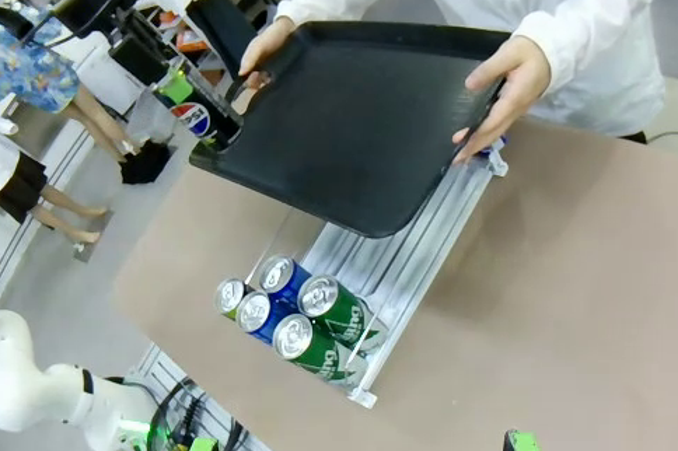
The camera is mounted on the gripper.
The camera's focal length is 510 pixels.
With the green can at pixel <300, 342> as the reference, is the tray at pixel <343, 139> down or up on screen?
Up.
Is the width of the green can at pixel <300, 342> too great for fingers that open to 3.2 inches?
No.
